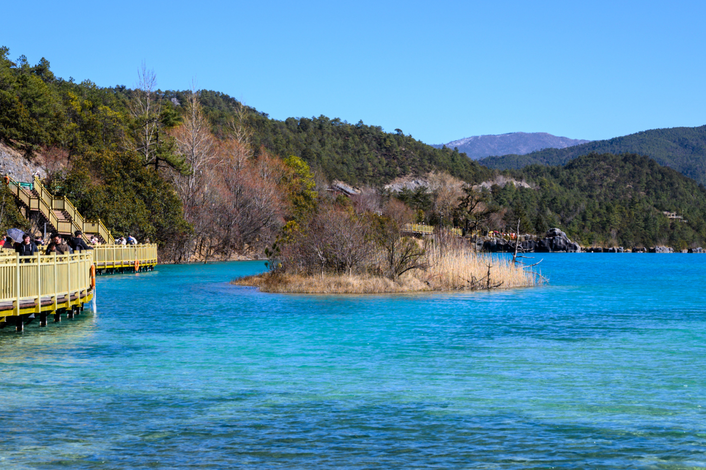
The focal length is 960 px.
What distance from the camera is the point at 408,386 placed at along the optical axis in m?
16.8

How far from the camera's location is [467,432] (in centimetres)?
1248

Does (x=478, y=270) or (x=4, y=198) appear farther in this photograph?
(x=4, y=198)

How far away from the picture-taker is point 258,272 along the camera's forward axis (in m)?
63.7

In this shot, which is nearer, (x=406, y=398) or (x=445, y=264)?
(x=406, y=398)

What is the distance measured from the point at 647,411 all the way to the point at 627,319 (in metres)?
19.2

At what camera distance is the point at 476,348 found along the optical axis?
898 inches

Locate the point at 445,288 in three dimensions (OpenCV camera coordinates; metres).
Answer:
(4.29, 2.48, 44.15)

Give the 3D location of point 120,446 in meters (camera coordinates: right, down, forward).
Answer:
(-2.76, 2.51, 11.42)

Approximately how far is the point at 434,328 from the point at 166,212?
5398cm

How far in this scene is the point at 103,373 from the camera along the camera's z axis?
18156 mm

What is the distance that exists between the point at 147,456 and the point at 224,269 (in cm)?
6011

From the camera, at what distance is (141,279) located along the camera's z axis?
56429 millimetres

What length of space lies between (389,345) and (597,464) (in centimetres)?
1318

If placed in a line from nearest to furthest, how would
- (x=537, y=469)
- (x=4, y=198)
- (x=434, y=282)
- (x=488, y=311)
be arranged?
(x=537, y=469)
(x=488, y=311)
(x=434, y=282)
(x=4, y=198)

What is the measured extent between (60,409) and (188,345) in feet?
30.6

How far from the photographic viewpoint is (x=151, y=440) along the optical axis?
38.7 ft

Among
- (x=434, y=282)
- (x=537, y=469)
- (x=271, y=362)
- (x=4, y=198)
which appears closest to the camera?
(x=537, y=469)

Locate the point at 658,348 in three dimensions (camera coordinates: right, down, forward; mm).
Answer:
(7500, 2785, 23414)

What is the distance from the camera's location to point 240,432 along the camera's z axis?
1238cm

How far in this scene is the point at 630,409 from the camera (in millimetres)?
14309

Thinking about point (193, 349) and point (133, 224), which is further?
point (133, 224)

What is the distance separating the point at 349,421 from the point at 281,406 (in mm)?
1610
